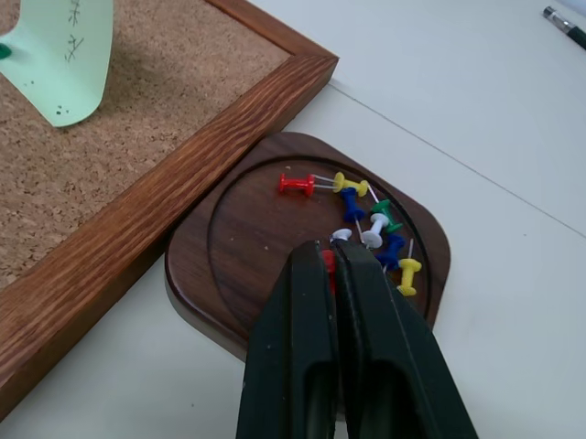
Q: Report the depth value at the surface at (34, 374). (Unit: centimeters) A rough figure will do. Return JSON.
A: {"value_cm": 8}
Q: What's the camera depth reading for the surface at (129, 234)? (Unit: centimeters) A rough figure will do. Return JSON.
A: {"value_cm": 10}
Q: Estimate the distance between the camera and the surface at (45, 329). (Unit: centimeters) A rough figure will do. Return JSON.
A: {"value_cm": 8}
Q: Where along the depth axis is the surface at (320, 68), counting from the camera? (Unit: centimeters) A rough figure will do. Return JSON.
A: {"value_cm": 18}
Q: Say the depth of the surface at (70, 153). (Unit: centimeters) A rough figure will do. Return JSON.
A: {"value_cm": 12}
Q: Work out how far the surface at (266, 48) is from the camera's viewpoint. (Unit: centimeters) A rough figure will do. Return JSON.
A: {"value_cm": 18}
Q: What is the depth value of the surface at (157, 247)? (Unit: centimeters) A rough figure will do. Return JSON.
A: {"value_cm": 11}
